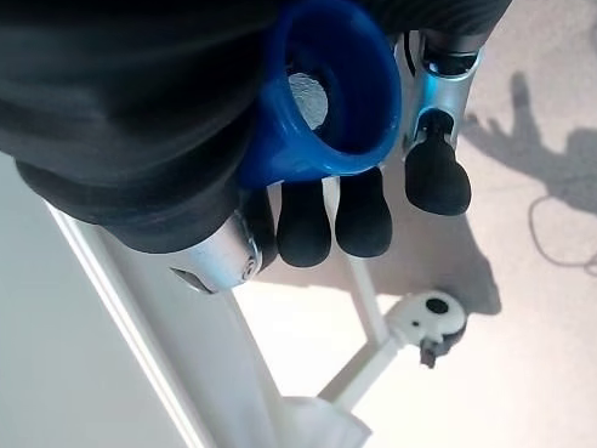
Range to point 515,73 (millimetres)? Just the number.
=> 500
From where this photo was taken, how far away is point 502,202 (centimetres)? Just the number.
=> 56.6
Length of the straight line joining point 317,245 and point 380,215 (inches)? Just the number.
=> 0.9
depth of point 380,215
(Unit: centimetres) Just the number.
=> 12.3
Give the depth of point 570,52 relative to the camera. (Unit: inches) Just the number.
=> 17.7
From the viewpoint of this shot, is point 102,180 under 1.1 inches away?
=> no
